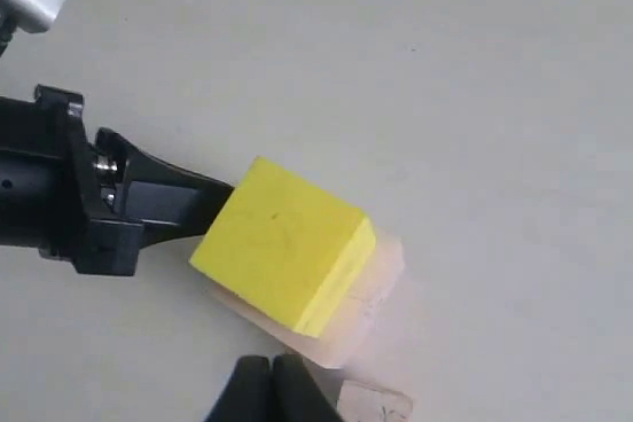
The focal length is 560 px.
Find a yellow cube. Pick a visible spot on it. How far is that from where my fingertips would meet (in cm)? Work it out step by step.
Where the fingertips would meet: at (271, 399), depth ≈ 12.0 cm
Yellow cube: at (287, 245), depth ≈ 24.7 cm
Ahead = object depth - fingertip depth = 24.7 - 12.0 = 12.7 cm
Right of the fingertips ≈ 0.9 cm
Down from the fingertips ≈ -3.1 cm
Distance = sqrt(ahead^2 + right^2 + down^2) = sqrt(12.7^2 + 0.9^2 + (-3.1)^2) = 13.1 cm
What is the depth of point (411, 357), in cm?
35.4
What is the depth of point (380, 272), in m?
0.29
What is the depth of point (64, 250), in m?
0.25
